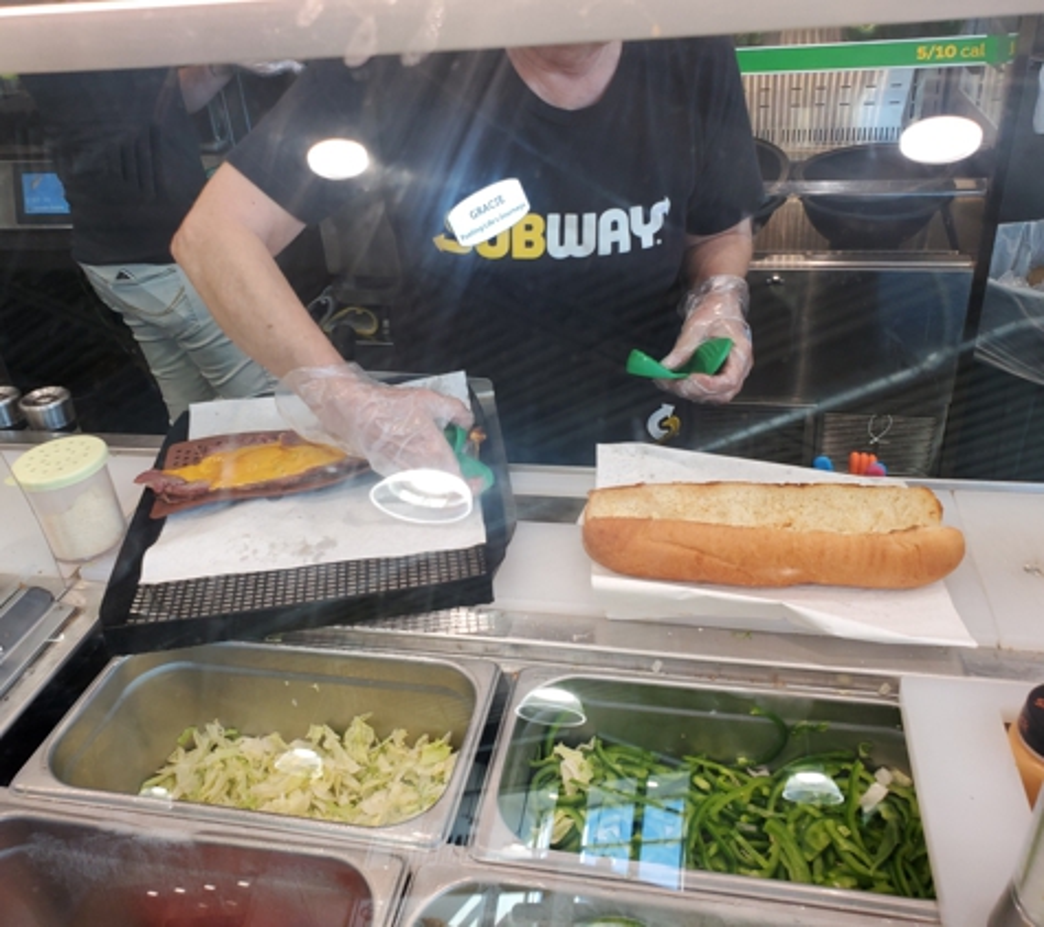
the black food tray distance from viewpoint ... 93.4 centimeters
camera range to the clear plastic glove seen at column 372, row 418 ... 101.5 centimeters
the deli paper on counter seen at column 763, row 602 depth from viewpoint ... 88.8 centimeters
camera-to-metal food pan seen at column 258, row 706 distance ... 96.7 centimeters
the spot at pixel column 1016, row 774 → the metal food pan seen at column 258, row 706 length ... 56.0 centimeters
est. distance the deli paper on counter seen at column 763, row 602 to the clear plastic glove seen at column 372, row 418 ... 35.6 centimeters
